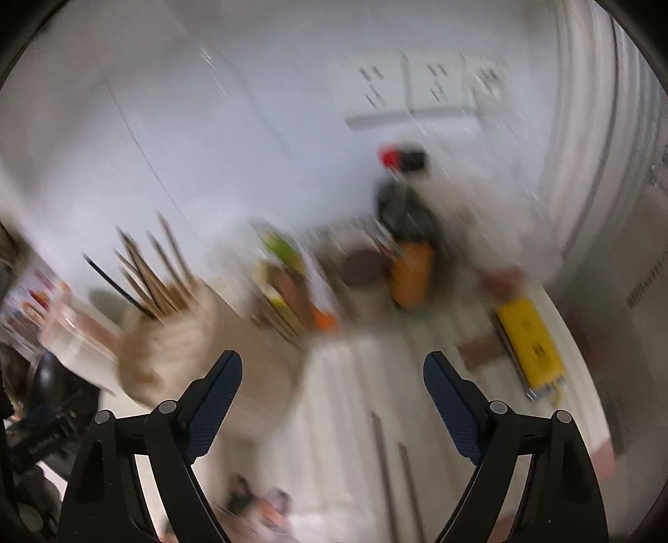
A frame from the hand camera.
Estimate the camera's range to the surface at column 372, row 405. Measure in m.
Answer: I'd estimate 0.310 metres.
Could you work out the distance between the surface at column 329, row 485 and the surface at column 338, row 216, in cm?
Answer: It comes to 38.1 centimetres.
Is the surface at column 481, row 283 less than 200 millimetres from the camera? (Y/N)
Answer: N
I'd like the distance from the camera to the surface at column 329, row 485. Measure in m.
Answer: The surface at column 329, row 485 sits about 0.253 metres away.
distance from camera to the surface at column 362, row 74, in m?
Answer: The surface at column 362, row 74 sits about 0.217 metres away.
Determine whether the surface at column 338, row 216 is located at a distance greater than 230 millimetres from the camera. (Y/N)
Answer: Y
